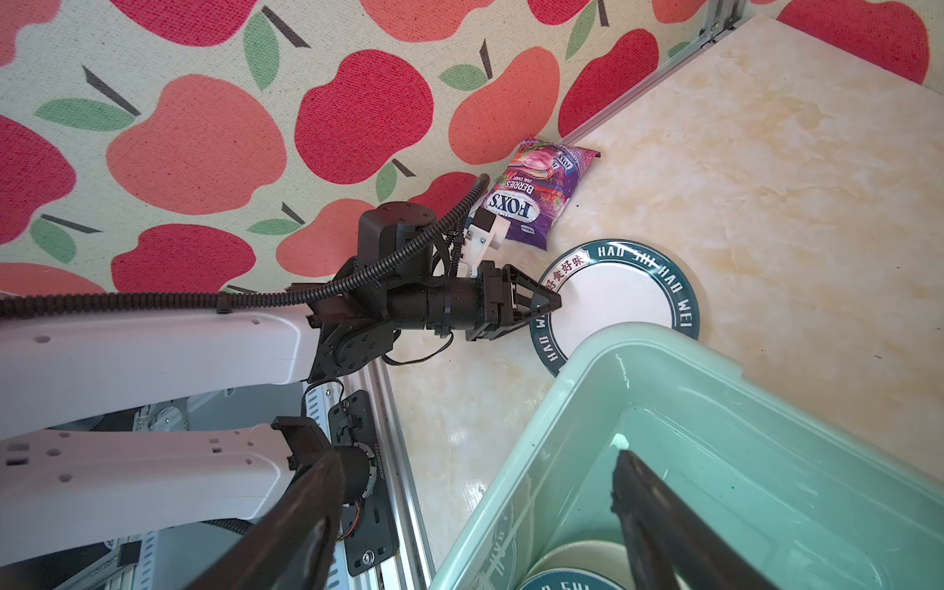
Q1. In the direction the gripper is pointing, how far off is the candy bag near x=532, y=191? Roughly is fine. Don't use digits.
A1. forty-one centimetres

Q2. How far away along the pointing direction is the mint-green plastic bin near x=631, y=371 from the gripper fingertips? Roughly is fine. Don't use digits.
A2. thirteen centimetres

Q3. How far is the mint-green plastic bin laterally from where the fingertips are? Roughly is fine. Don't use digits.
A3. right by eleven centimetres

